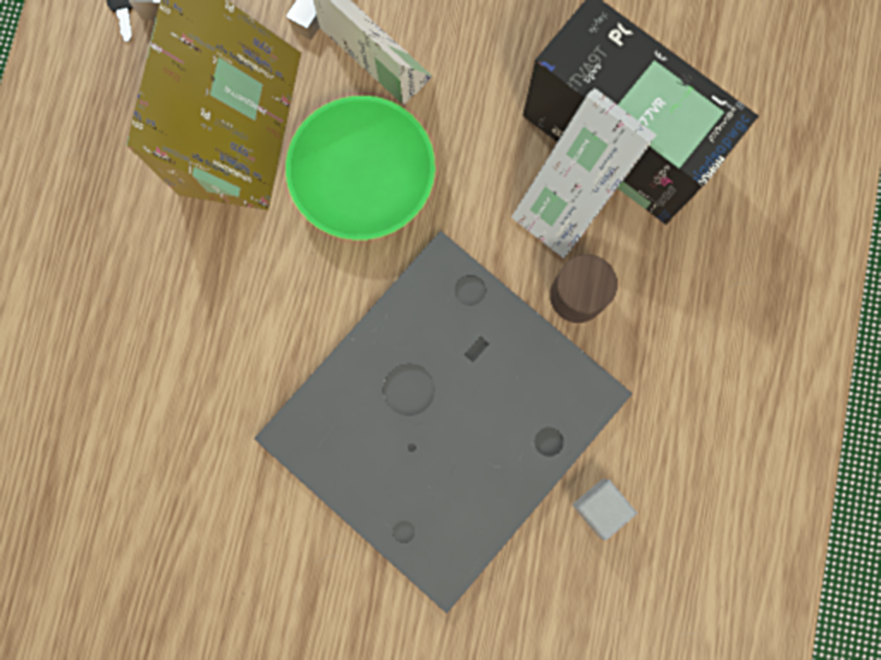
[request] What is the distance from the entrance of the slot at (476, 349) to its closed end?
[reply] about 5mm
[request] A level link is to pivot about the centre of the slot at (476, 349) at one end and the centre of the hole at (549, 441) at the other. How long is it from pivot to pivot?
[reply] about 73mm
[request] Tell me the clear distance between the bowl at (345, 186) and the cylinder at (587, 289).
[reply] about 94mm
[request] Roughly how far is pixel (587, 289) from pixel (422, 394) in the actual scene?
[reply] about 122mm
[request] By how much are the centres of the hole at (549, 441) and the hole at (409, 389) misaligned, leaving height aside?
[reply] about 93mm
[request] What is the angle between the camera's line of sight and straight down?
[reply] about 8°
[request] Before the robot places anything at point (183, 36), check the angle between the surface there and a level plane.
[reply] about 57°
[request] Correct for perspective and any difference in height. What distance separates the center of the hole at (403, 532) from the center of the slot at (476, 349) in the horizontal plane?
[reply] about 121mm
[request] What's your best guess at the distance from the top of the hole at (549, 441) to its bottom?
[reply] about 6mm
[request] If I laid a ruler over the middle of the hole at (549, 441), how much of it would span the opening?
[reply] about 18mm
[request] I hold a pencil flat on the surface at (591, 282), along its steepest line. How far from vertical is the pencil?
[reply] about 90°
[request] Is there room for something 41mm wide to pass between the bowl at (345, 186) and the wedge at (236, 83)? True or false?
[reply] false
